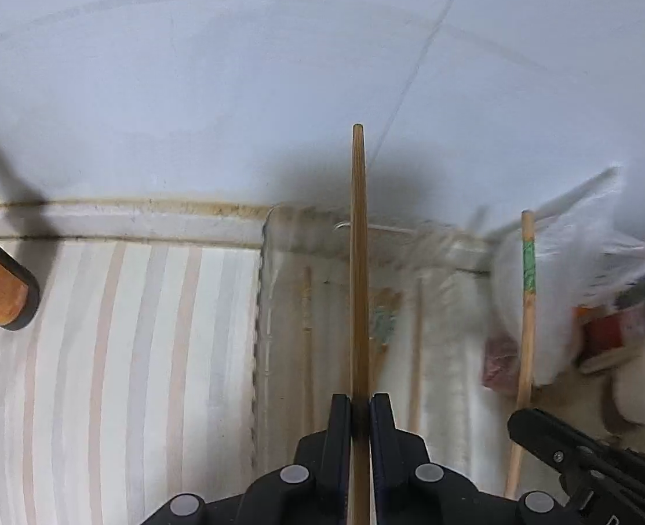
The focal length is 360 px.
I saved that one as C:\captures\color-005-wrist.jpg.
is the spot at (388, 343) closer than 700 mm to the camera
Yes
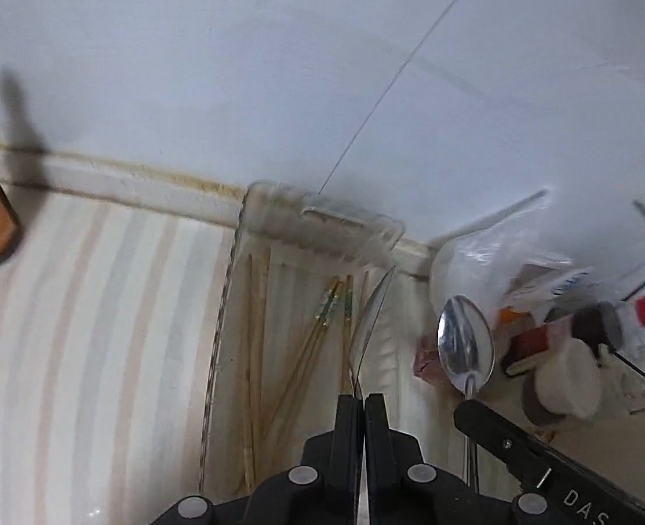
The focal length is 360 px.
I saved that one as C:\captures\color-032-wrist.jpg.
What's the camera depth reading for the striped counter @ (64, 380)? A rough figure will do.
239 mm
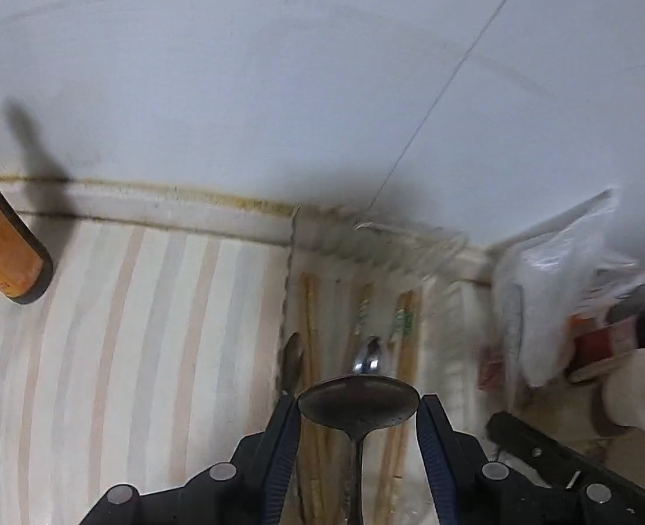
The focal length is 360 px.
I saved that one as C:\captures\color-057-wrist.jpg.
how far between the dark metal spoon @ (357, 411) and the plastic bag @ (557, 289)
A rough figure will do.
223 mm
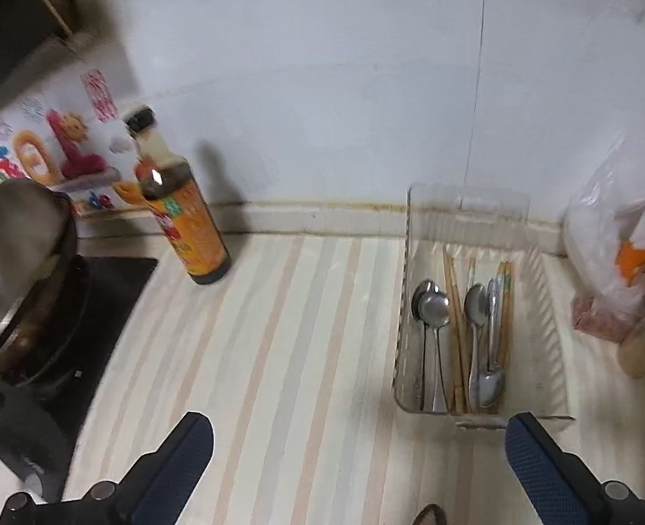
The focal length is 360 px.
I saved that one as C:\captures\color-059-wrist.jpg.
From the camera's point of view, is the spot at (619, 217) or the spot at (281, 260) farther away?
The spot at (281, 260)
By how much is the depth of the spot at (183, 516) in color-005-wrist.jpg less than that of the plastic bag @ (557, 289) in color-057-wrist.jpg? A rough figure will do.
189 mm
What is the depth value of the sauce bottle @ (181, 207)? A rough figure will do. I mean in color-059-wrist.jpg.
368 mm
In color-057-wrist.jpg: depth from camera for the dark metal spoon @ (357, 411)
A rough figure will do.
116 mm
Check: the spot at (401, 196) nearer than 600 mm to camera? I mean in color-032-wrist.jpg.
Yes
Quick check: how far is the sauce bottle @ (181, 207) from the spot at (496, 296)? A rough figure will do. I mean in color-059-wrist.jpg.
372 mm
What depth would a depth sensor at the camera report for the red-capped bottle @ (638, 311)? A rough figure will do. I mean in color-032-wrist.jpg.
247 mm
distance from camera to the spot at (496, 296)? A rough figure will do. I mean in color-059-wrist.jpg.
380 mm
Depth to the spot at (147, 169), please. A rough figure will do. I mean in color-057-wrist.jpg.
268 mm
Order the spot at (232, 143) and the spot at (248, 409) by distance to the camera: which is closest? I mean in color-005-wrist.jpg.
The spot at (232, 143)
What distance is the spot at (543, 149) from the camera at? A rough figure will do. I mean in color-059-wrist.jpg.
320 mm
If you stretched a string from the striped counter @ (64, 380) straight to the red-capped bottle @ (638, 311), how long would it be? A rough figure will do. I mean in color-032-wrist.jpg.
547 mm
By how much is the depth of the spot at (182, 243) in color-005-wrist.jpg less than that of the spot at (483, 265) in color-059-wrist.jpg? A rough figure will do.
91 mm
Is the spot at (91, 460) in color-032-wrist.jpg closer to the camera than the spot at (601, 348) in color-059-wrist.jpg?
Yes
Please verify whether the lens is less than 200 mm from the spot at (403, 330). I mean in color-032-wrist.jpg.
No
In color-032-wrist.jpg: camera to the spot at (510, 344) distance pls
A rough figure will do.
343 mm
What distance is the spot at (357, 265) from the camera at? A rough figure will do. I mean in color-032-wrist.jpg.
393 mm
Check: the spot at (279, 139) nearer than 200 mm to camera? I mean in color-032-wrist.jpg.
No
